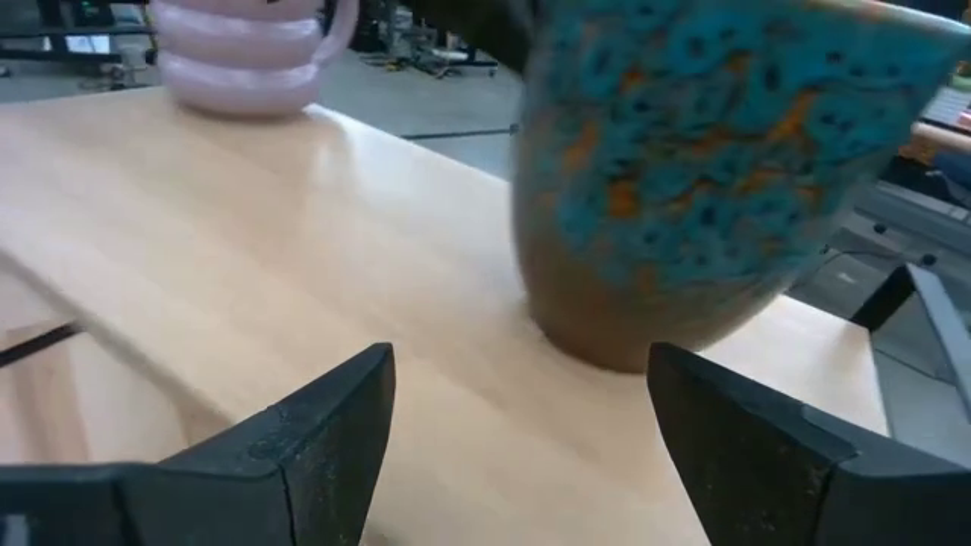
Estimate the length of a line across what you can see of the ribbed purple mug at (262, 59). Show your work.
Actual size ~ 9.7 cm
Opposite edges: (158, 59), (331, 59)
Size in the image = 331 - 158 = 173 px
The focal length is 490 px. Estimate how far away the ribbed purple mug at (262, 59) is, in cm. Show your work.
Distance = focal length * actual size / size in the image = 490 * 9.7 / 173 = 27.5 cm
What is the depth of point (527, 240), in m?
0.15
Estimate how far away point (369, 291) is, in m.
0.17
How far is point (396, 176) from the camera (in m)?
0.26
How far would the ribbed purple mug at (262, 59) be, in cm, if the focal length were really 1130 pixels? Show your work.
Distance = focal length * actual size / size in the image = 1130 * 9.7 / 173 = 63.4 cm
